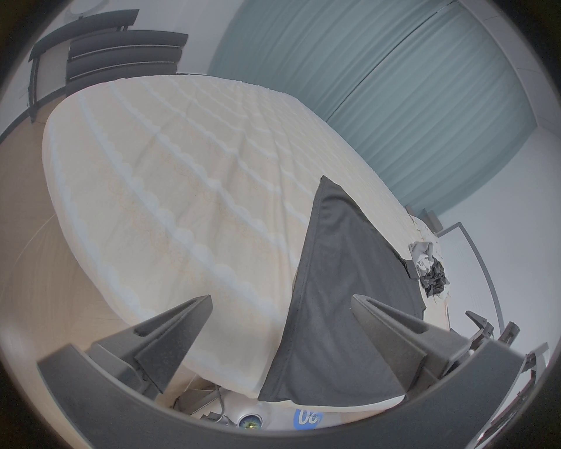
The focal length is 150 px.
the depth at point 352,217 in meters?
0.347m

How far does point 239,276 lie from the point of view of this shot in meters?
0.149m

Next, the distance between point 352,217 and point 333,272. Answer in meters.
0.177m

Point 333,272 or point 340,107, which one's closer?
Point 333,272

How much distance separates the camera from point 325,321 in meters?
0.171m

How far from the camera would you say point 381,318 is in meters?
0.058m

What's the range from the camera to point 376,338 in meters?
0.057m

